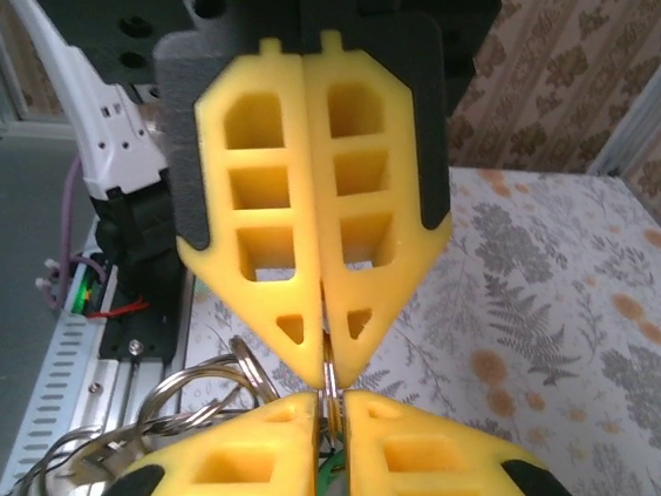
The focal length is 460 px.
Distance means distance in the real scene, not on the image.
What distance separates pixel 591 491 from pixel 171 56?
0.513 meters

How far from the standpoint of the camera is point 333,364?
8.9 centimetres

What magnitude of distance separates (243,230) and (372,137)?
0.095 ft

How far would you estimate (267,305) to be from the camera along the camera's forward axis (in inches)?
3.32

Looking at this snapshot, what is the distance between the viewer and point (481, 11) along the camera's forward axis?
0.355ft

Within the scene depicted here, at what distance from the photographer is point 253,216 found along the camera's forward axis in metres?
0.083

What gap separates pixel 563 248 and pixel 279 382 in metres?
0.455

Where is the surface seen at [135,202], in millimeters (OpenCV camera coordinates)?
(-170, -40, 395)

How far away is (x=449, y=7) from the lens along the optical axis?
0.107 m

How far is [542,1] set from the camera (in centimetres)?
63.9

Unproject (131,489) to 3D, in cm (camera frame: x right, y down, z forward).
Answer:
(-2.6, 3.2, 6.0)

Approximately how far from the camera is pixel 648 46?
2.318 feet

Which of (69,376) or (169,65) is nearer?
(169,65)

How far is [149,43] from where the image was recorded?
0.101 m

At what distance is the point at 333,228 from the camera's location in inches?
3.32

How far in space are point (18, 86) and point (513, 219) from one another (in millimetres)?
755

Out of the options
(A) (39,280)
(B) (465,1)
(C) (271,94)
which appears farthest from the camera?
(A) (39,280)

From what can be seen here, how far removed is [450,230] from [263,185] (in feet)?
0.120

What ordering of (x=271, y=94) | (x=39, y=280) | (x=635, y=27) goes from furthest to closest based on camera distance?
(x=635, y=27) → (x=39, y=280) → (x=271, y=94)

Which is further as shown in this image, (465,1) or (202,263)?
(465,1)

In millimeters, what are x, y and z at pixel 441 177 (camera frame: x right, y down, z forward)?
(21, -13, 85)

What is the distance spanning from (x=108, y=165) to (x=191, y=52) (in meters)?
0.336

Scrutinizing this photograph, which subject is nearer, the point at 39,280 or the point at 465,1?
the point at 465,1
